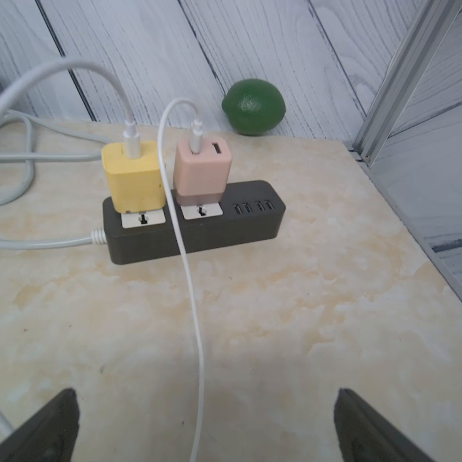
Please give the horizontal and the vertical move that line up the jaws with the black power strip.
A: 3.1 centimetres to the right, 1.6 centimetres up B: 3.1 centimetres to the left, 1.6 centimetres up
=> A
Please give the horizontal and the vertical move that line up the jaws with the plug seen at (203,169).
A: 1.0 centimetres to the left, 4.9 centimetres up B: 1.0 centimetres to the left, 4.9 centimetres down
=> A
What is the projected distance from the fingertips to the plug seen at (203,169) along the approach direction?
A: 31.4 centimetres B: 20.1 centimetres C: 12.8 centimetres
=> C
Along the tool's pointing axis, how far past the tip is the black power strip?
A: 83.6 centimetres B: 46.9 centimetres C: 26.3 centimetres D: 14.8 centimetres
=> D
